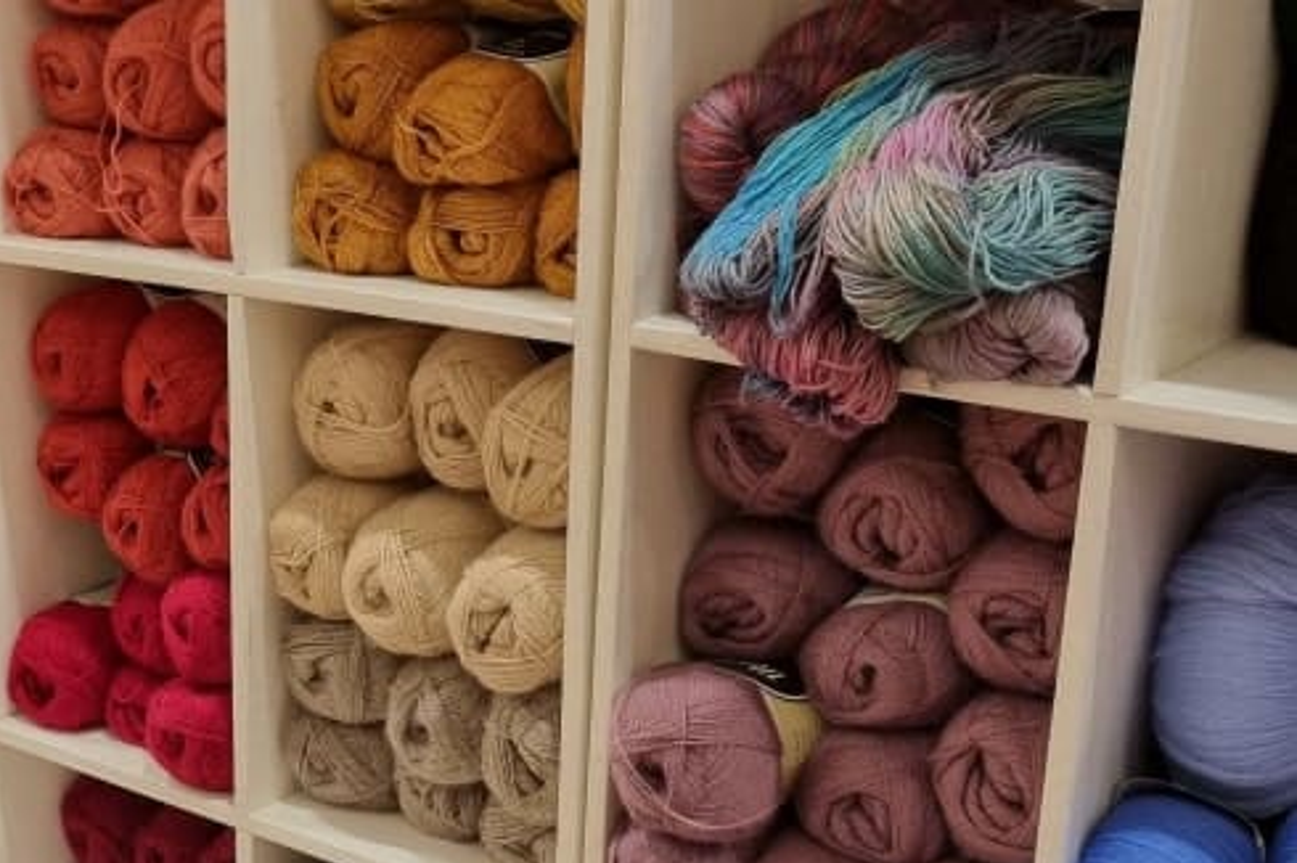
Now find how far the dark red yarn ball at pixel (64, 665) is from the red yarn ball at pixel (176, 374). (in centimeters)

It comes to 18.8 centimeters.

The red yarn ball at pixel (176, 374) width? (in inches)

3.0 inches, roughly.

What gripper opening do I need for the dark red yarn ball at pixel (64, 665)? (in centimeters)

7.0 centimeters, roughly.

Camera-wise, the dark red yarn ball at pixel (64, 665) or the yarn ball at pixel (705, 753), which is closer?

The yarn ball, by the look of it.

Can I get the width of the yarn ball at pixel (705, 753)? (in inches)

The yarn ball at pixel (705, 753): about 3.1 inches.

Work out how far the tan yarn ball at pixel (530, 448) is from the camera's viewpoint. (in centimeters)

Around 131.4 centimeters.

